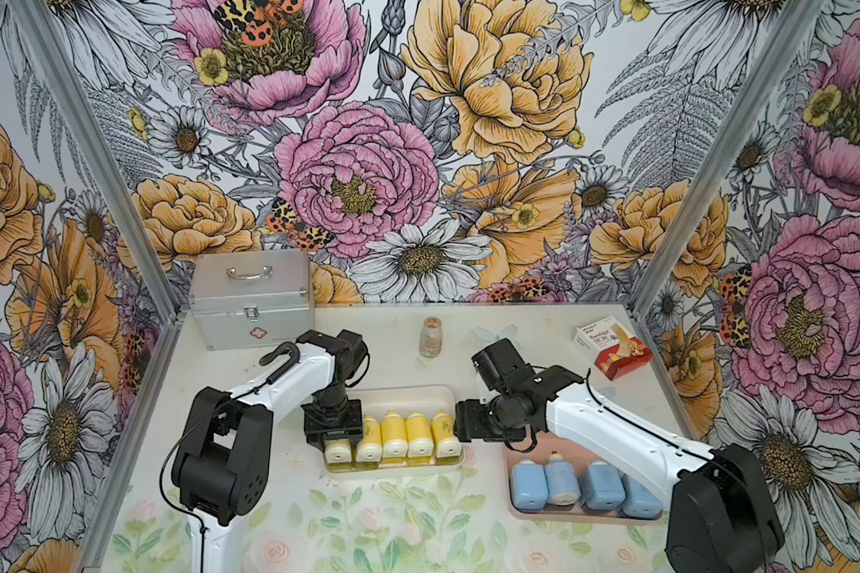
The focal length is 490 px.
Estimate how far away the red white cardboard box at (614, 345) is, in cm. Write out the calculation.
Edge pixels: (594, 319), (633, 371)
Real size ≈ 14.5 cm
Apparent size = √((633 - 594)² + (371 - 319)²) = 65 px
Depth = focal length × real size / apparent size = 490 × 14.5 / 65 = 109.3 cm
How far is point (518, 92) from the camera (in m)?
0.887
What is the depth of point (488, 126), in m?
0.932
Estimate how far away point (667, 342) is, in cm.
117.7
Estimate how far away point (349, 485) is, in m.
0.936
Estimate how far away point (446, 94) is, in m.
0.889
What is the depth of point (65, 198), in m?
0.872
